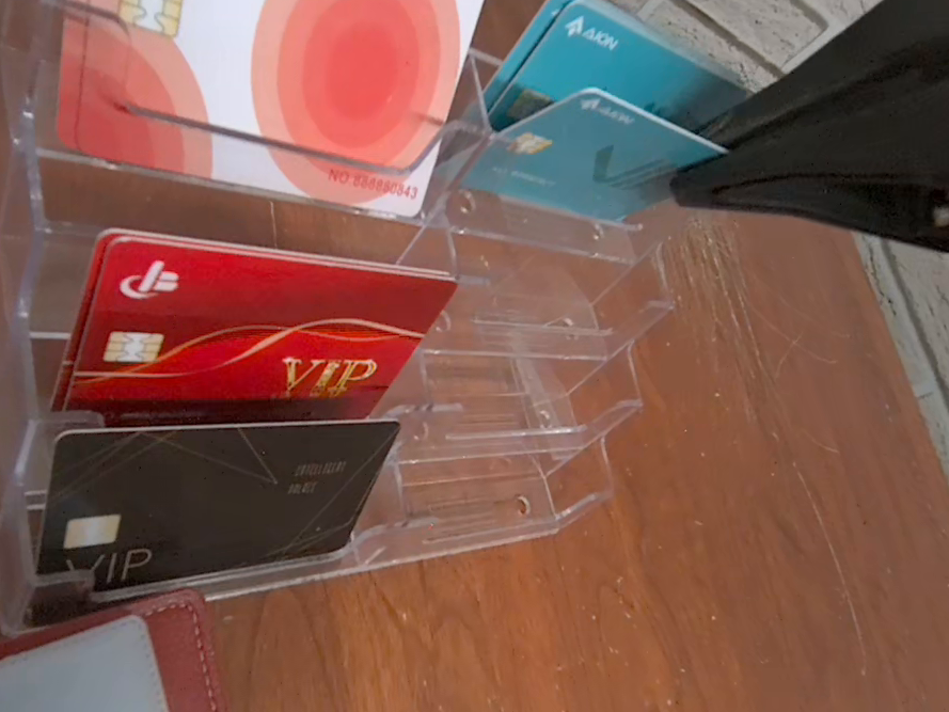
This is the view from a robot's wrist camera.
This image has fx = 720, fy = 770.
From end to end, how long is the black card at (161, 502)? Roughly is fine. 8 cm
Which is nearer to us in this shot, the red card at (219, 332) or the teal credit card at (588, 159)? the red card
